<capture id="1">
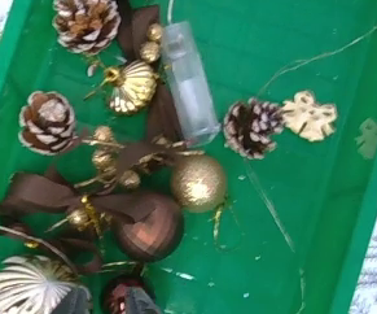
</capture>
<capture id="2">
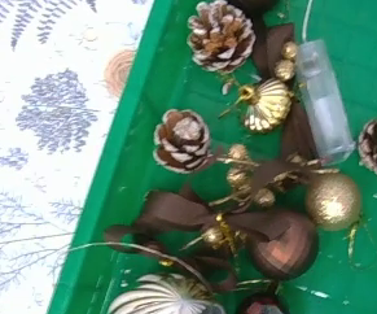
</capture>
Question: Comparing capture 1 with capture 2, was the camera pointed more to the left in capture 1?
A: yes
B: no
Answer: B

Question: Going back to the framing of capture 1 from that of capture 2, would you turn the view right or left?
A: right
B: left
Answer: A

